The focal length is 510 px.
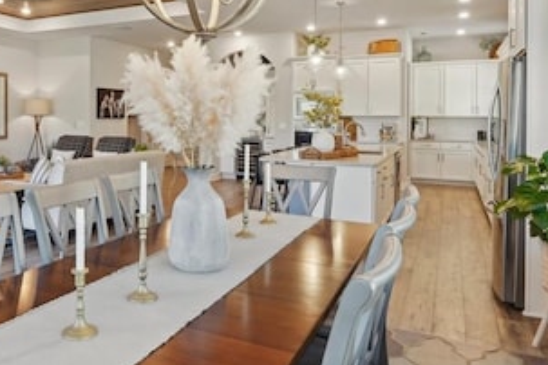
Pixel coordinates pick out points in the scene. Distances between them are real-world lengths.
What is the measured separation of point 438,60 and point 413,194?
337 inches

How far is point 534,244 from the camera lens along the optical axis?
3.72 m

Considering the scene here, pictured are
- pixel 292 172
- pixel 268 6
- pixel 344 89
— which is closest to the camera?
pixel 292 172

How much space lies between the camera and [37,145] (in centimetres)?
916

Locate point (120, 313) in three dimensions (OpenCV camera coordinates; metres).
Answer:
(-0.43, 0.36, 1.39)

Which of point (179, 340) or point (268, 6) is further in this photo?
point (268, 6)

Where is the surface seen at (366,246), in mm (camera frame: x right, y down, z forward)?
(362, 255, 2295)

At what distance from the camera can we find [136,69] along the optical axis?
1490 mm

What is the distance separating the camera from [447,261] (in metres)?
4.94

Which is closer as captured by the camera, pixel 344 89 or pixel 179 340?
pixel 179 340

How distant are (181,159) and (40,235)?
80 cm

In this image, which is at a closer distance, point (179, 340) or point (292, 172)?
point (179, 340)

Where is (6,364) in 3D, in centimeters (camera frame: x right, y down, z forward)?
(-59, 40, 107)

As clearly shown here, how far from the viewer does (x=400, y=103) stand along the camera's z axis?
8969mm

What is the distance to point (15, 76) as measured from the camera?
8.75 meters

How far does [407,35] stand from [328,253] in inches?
315

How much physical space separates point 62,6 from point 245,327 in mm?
7526

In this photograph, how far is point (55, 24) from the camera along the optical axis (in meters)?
8.16

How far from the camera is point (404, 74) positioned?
29.7ft

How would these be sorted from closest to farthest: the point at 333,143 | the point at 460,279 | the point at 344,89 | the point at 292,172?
the point at 292,172, the point at 460,279, the point at 333,143, the point at 344,89

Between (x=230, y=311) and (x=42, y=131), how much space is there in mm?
9054

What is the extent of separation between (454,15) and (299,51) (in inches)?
102

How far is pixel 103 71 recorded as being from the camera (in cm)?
943
